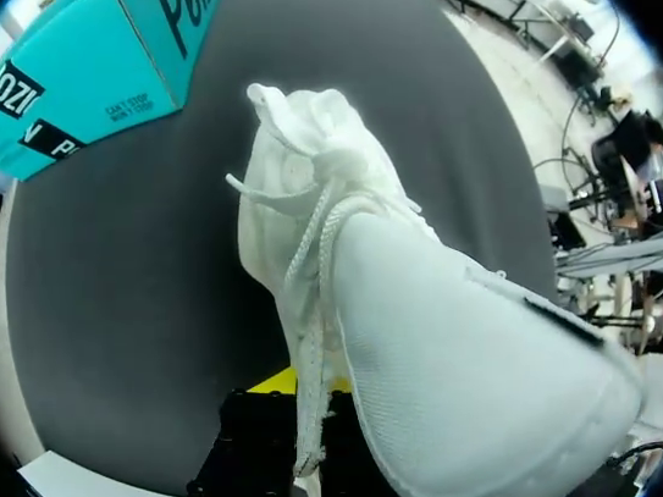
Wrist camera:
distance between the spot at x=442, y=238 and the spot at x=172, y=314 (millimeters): 220
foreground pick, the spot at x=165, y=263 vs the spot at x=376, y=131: spot at x=165, y=263
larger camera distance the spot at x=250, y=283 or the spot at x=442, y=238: spot at x=442, y=238
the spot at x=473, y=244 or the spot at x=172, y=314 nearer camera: spot at x=172, y=314
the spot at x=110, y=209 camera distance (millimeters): 162
